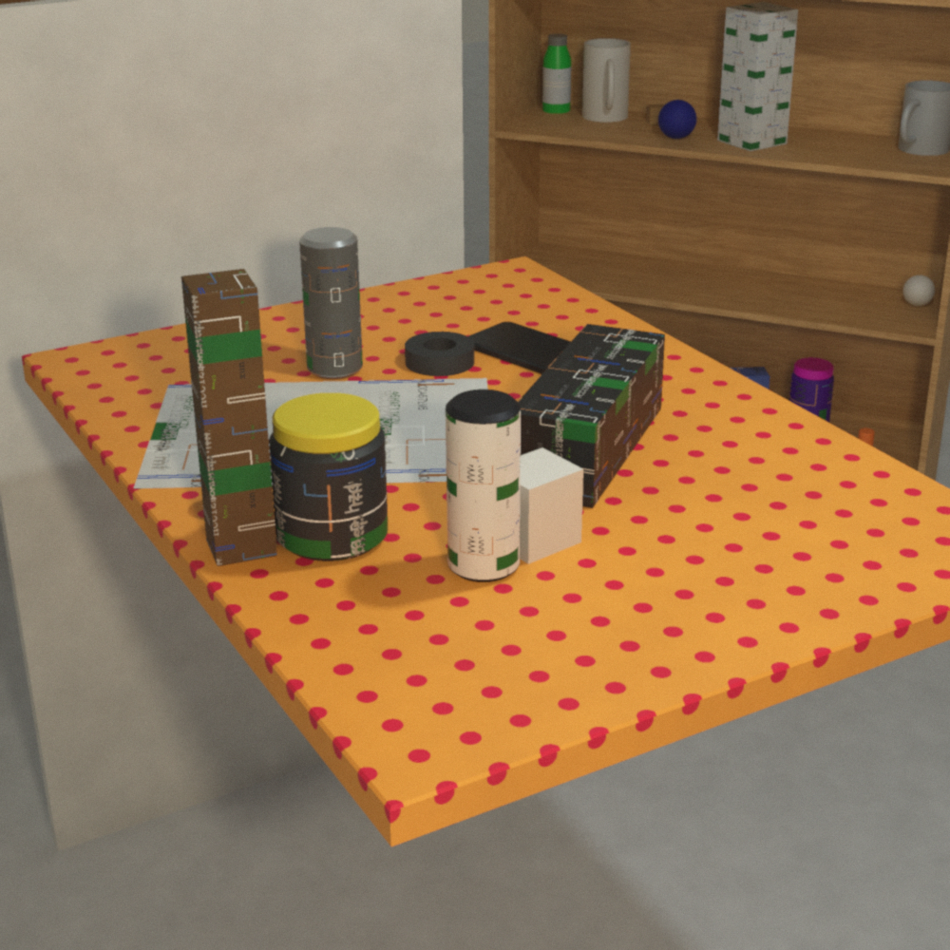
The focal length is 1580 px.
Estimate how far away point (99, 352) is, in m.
1.543
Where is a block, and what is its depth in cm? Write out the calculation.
Pixel: (548, 504)
Edges: (551, 452), (551, 554)
Size in the image = 554 - 452 = 102 px
Actual size ≈ 7.7 cm
Distance = focal length * actual size / size in the image = 1580 * 7.7 / 102 = 119.3 cm
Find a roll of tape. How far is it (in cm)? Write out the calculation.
Pixel: (439, 353)
Edges: (405, 353), (474, 353)
Size in the image = 474 - 405 = 69 px
Actual size ≈ 6.6 cm
Distance = focal length * actual size / size in the image = 1580 * 6.6 / 69 = 151.1 cm
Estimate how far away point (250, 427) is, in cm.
113.1
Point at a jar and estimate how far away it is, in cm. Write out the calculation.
Pixel: (329, 476)
Edges: (323, 392), (335, 560)
Size in the image = sqrt((335 - 323)^2 + (560 - 392)^2) = 168 px
Actual size ≈ 12.7 cm
Distance = focal length * actual size / size in the image = 1580 * 12.7 / 168 = 119.4 cm
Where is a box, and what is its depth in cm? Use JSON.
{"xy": [596, 402], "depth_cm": 125.4}
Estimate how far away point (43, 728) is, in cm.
191.4
